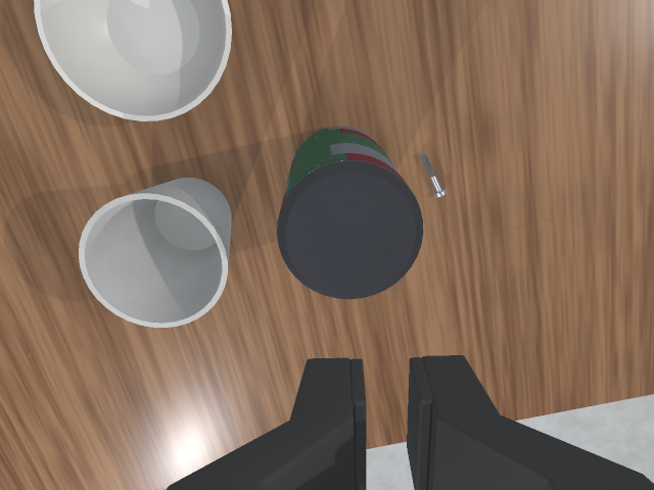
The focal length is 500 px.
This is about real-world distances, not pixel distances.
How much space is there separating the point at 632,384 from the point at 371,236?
1.029 feet

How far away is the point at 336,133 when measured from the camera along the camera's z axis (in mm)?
291

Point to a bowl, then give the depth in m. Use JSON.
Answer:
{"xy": [137, 52], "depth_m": 0.303}

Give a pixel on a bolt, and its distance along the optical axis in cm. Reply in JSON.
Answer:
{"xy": [432, 176], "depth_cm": 33.1}

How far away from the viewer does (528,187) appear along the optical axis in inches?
13.40

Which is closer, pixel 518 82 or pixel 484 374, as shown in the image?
pixel 518 82

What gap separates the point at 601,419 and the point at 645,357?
136.9cm

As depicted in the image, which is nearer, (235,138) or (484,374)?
(235,138)

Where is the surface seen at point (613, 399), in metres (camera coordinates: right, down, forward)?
(0.237, 0.128, 0.405)

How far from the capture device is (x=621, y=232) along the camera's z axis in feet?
1.16

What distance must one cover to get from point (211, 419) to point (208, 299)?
170 mm

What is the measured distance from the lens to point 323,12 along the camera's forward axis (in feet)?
0.98

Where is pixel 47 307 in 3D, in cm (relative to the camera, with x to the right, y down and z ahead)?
(-20.0, 4.5, 36.6)

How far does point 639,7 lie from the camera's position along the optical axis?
30.1 centimetres

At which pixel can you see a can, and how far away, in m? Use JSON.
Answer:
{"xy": [347, 216], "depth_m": 0.218}

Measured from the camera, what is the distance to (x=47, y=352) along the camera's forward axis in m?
0.38

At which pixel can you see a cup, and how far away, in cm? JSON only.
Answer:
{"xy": [159, 252], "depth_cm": 33.1}

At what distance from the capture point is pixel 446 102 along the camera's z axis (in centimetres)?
32.0

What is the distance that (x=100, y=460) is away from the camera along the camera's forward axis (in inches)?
16.38

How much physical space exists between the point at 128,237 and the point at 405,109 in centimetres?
19.0
